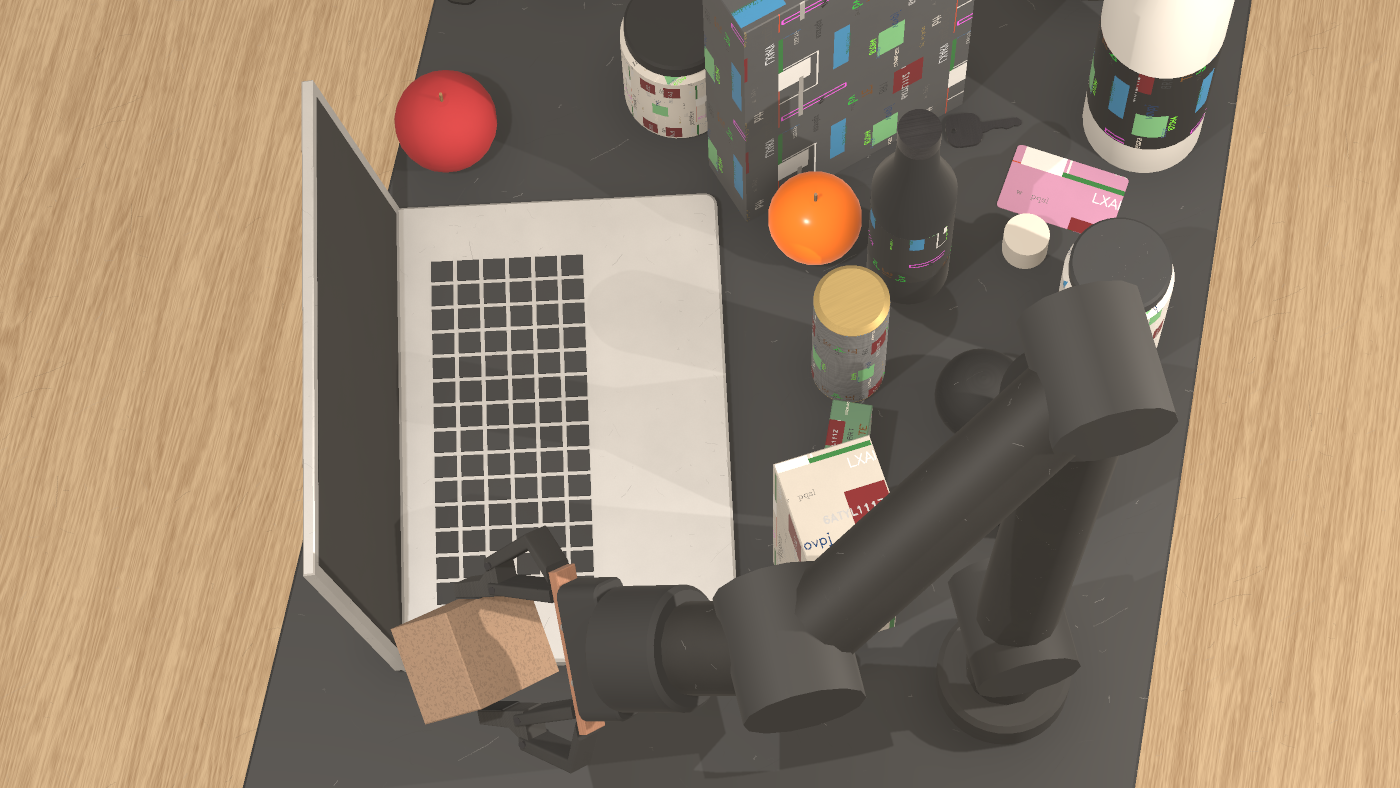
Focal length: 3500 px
which of the laptop @ 504,389 and pixel 502,552 does the camera see from farther away
[A] the laptop @ 504,389
[B] pixel 502,552
-> A
How far apart are the bottle @ 913,212 and pixel 1394,583 in real space, point to point?
[A] 0.21 m
[B] 1.05 m
[C] 0.36 m
[D] 0.62 m
-> B
Give me the range from the camera to the key @ 973,128.
[A] 5.34 m
[B] 2.60 m
-> B
is the bottle @ 913,212 further away than 1.3 m from cam
[A] No
[B] Yes
-> B
What is the direct line distance between the card @ 1060,190 and the laptop @ 504,389?
[A] 0.73 m
[B] 0.44 m
[C] 0.26 m
[D] 0.16 m
-> B
